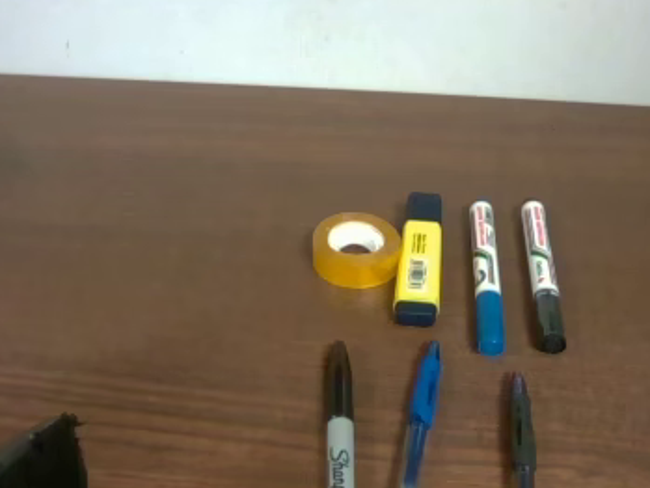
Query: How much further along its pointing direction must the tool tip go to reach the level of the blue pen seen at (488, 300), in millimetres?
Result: About 225 mm.
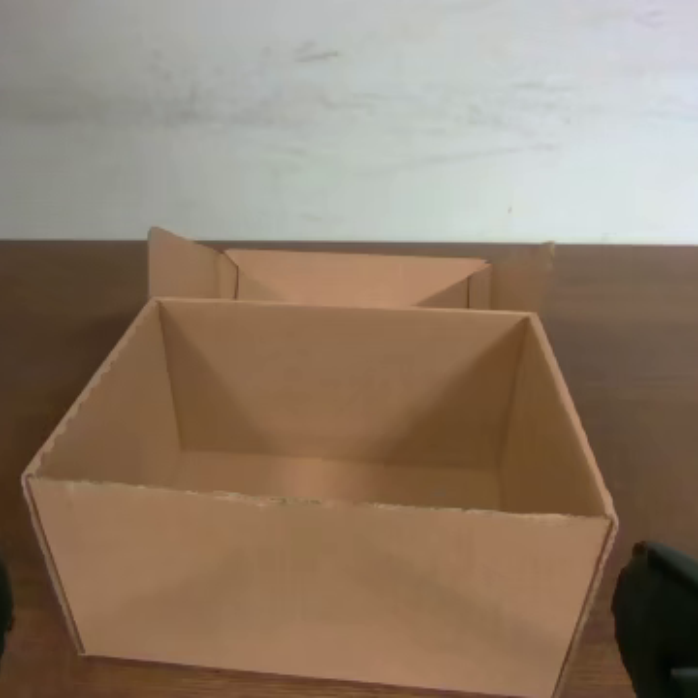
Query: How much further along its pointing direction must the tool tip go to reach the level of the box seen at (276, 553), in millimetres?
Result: About 93 mm.
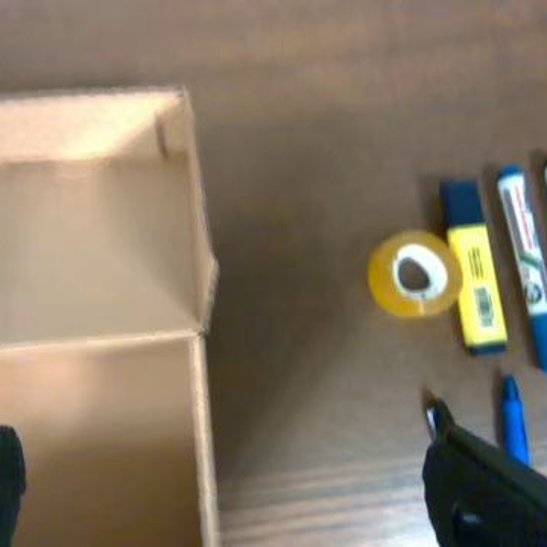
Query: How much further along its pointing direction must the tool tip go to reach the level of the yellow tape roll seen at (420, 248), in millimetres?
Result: About 226 mm.
